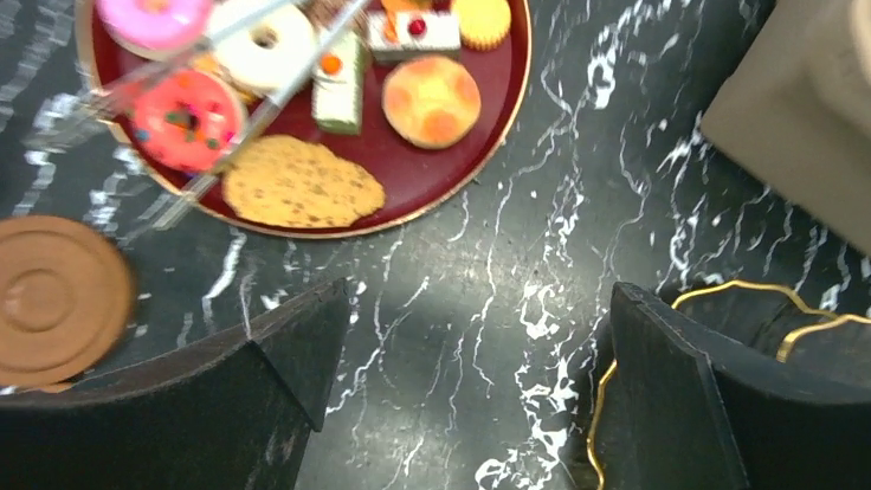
To reach the brown saucer located at x=68, y=292 from the image centre, should the gripper move away from or towards the image's right edge?
[A] towards
[B] away from
[B]
In the camera image, with column numbers increasing rightward, does the white doughnut located at x=263, y=68 have a larger or smaller column number than the gripper?
[A] larger
[B] smaller
[B]
Pushing it toward the image centre, which direction does the brown saucer located at x=68, y=292 go: left or right?
[A] left
[B] right
[B]
